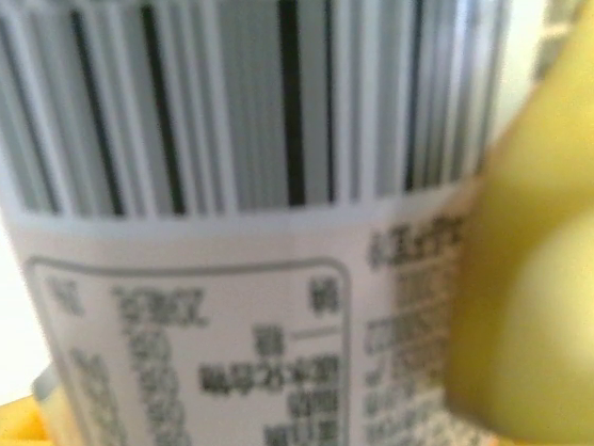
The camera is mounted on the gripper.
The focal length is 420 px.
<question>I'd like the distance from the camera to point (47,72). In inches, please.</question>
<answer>1.6 inches</answer>
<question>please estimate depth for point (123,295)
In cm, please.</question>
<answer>4.5 centimeters</answer>
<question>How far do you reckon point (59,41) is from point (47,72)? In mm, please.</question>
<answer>3 millimeters</answer>
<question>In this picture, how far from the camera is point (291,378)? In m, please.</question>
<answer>0.046 meters</answer>
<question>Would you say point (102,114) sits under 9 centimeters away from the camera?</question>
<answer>yes</answer>
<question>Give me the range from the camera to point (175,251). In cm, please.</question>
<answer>4.3 centimeters</answer>
